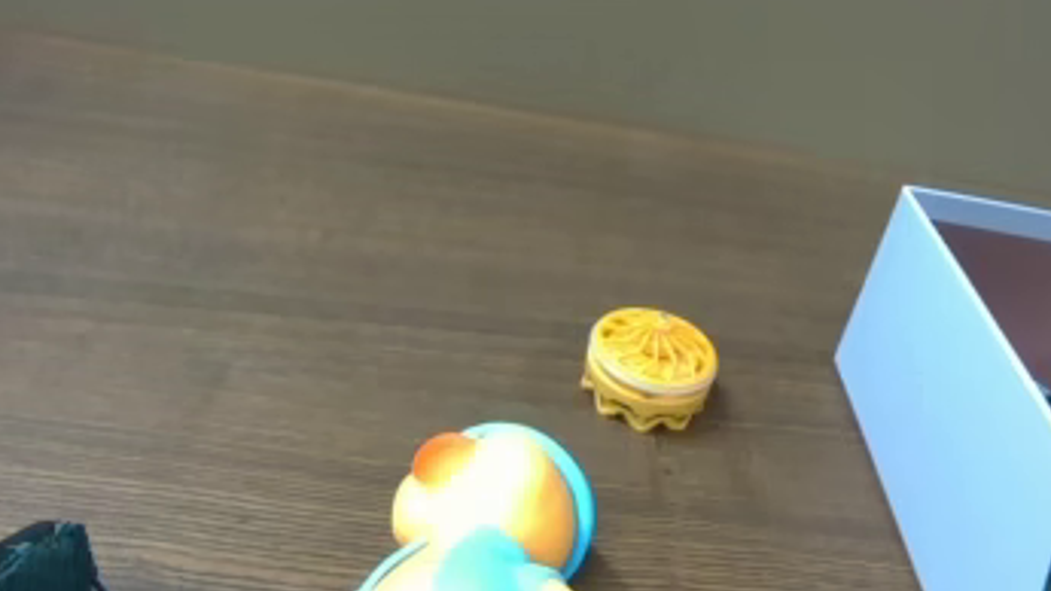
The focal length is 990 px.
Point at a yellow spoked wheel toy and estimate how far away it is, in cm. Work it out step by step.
Pixel: (650, 354)
Edge pixels: (589, 350), (707, 390)
Size in pixels = sqrt((707 - 589)**2 + (390 - 350)**2) = 125 px
Physical size ~ 4.8 cm
Depth = focal length * physical size / size in pixels = 990 * 4.8 / 125 = 38.0 cm
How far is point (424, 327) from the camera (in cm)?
41.2
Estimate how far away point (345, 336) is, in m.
0.396
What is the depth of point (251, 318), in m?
0.395
